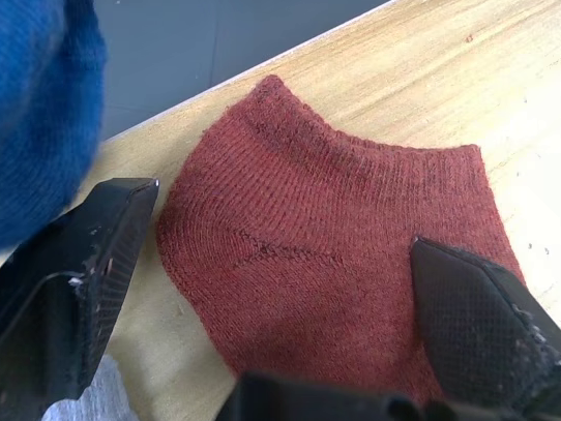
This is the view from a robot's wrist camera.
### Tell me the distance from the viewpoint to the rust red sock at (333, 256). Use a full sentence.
The rust red sock at (333, 256) lies at roughly 4.1 inches from the camera.

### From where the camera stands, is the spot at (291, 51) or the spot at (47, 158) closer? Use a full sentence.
Between the spot at (291, 51) and the spot at (47, 158), the one that comes first in depth is the spot at (47, 158).

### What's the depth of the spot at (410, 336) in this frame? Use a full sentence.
In this image, the depth of the spot at (410, 336) is roughly 3.9 inches.

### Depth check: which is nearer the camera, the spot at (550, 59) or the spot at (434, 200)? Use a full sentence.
Out of the spot at (550, 59) and the spot at (434, 200), closest to the camera is the spot at (434, 200).

